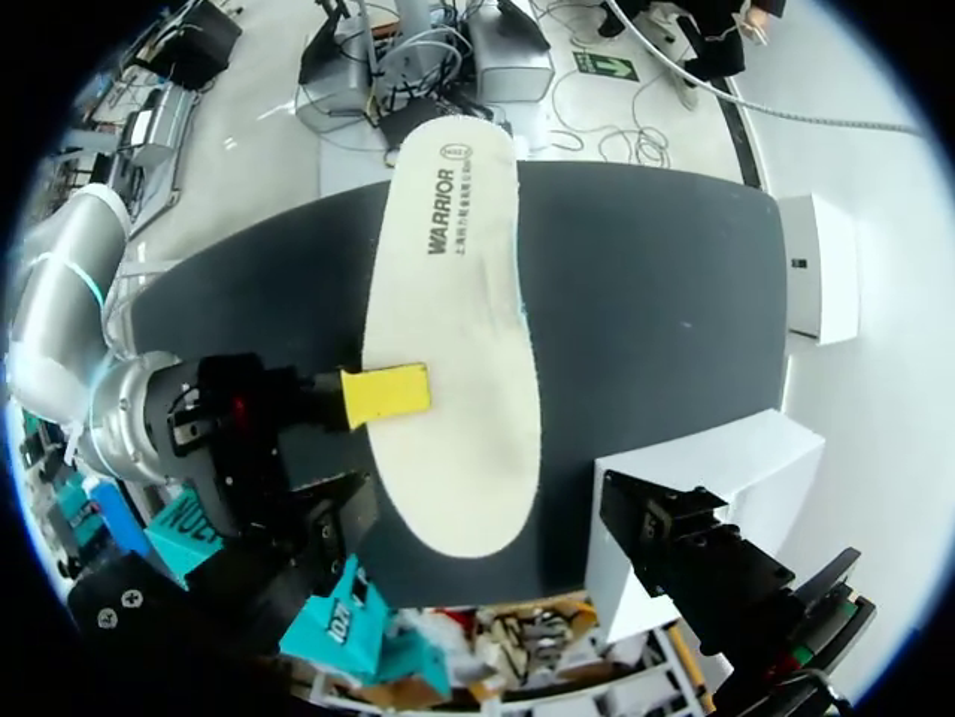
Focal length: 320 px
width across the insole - 79 mm.
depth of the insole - 144 mm.
